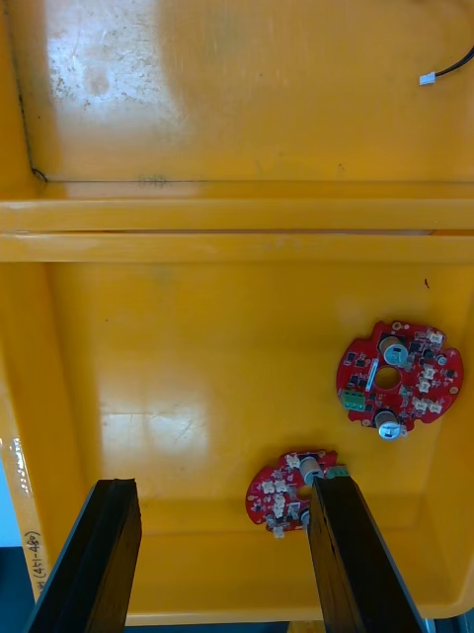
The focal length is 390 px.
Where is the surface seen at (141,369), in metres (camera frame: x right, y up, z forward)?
(-0.065, -0.047, 0.294)

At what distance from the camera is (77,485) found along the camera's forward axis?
1.051 feet

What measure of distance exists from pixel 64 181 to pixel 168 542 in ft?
1.041

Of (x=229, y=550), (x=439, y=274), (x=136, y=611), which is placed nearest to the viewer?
(x=439, y=274)

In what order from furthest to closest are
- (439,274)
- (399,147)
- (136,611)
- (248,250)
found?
(136,611), (439,274), (399,147), (248,250)

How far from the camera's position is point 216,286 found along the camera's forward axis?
272 mm

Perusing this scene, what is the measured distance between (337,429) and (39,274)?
0.839 feet

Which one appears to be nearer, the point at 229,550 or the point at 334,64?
the point at 334,64

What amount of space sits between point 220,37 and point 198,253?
0.131 m

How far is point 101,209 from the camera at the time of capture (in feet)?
0.621

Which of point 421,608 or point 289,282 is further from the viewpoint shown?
point 421,608

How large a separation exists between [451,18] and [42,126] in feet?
0.816

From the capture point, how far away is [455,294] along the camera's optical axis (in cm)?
28.1

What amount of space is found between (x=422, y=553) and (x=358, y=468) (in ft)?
0.327

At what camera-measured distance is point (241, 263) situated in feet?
0.877

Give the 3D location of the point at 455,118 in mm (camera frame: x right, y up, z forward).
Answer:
(142, 117, 239)

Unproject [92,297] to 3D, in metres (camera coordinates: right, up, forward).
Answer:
(-0.095, 0.007, 0.272)

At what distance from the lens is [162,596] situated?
0.317 m

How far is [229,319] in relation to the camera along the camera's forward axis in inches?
11.11

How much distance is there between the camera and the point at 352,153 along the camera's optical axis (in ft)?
0.803

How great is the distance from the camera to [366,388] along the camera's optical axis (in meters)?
0.299

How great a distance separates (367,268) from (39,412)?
24.6cm
